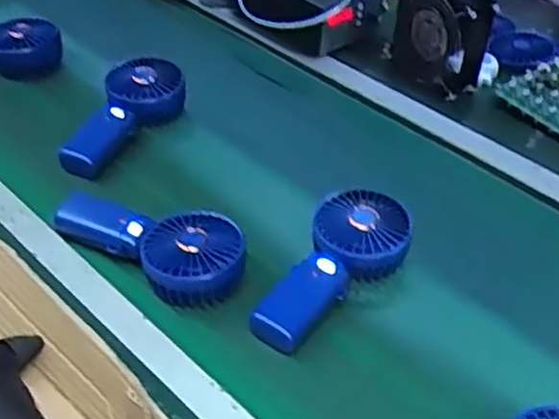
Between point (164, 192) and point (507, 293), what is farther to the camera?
point (164, 192)

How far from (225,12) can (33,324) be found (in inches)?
23.97

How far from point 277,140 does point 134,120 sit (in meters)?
0.16

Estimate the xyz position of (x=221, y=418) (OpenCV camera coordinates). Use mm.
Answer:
(-42, 151, 512)

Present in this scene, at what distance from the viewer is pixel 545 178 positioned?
2.507 ft

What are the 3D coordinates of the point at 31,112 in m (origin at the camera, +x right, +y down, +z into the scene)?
(-0.300, -0.117, 0.873)

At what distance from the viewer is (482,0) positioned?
825 millimetres

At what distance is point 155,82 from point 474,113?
1.243 ft

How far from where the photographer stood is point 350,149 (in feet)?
2.73

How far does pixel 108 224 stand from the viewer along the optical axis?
2.118ft

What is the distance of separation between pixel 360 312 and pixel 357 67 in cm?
41.2

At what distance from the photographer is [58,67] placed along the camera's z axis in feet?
2.96

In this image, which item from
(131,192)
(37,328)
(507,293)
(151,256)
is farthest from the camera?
(131,192)

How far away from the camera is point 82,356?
0.50m

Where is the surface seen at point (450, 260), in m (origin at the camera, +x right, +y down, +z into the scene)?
(0.159, 0.048, 0.673)

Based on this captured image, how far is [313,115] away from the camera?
33.19 inches

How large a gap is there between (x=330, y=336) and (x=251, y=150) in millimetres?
297

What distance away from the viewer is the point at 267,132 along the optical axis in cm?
83.5

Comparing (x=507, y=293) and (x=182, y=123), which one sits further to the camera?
(x=182, y=123)

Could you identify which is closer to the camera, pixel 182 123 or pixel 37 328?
pixel 37 328

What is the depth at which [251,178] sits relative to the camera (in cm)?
81.0

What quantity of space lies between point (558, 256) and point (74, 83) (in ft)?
1.96

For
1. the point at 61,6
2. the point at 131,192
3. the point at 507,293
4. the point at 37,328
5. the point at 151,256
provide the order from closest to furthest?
the point at 37,328
the point at 151,256
the point at 507,293
the point at 131,192
the point at 61,6
